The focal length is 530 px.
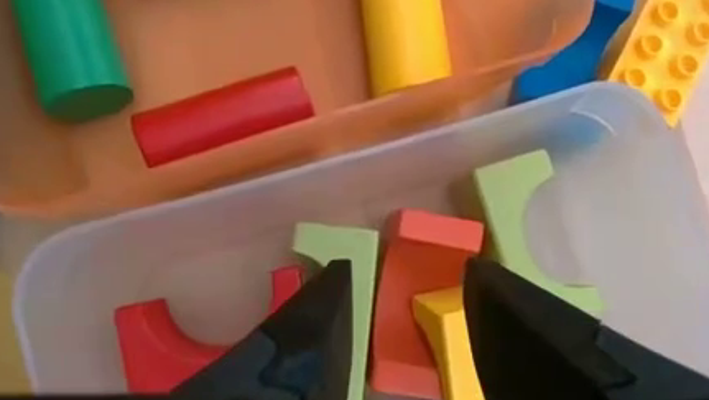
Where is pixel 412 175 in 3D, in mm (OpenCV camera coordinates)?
(20, -9, 189)

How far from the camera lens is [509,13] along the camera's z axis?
22.2cm

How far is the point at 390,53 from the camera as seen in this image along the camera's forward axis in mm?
193

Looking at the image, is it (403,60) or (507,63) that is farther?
(403,60)

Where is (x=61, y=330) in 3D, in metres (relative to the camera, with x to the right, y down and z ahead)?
(-0.082, 0.037, 0.149)

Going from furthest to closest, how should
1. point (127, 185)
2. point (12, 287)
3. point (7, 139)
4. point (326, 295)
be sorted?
point (12, 287), point (7, 139), point (127, 185), point (326, 295)

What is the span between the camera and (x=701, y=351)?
215mm

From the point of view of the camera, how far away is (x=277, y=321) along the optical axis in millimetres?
76

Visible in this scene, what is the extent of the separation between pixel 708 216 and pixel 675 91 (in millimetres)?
58

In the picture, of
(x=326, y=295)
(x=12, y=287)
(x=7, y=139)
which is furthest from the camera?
(x=12, y=287)

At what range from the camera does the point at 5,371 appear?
161 mm

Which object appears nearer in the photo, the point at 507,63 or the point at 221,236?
the point at 507,63

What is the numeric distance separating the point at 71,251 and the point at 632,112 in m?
0.168

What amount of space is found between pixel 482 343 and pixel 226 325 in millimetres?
128

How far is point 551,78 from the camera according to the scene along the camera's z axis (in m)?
0.209

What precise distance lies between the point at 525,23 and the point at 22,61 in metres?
0.189

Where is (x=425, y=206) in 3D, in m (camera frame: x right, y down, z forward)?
(0.028, 0.003, 0.210)

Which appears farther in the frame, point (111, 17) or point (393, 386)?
point (111, 17)

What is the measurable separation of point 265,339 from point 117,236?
0.095 meters

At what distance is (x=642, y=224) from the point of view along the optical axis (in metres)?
0.221

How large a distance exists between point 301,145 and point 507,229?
2.99 inches

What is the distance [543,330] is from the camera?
7.4 cm

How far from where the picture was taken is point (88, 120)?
0.204 meters
